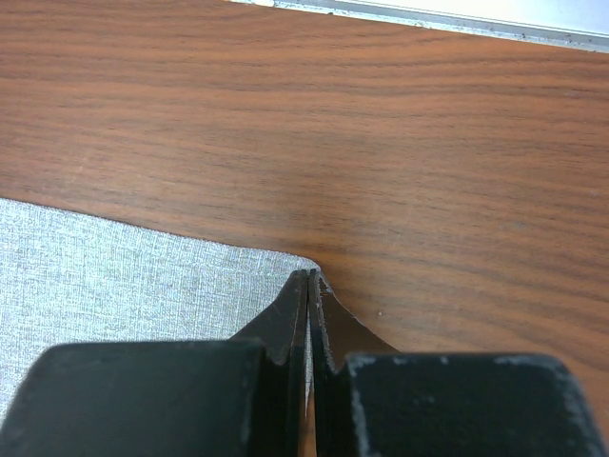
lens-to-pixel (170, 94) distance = 15.3 centimeters
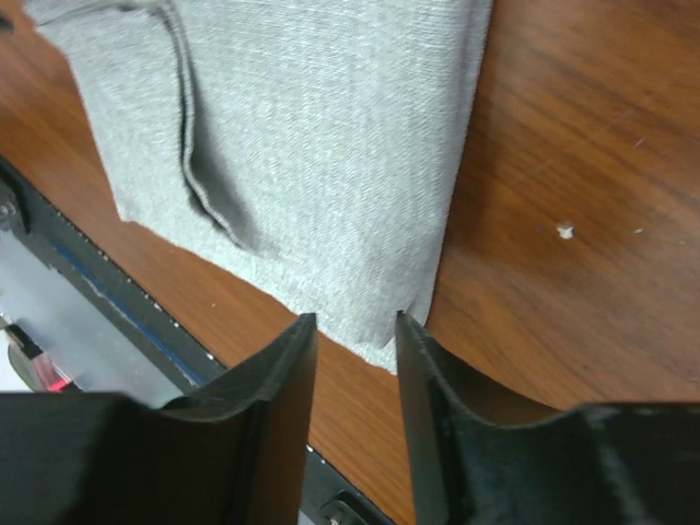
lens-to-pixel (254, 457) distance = 6.0 centimeters
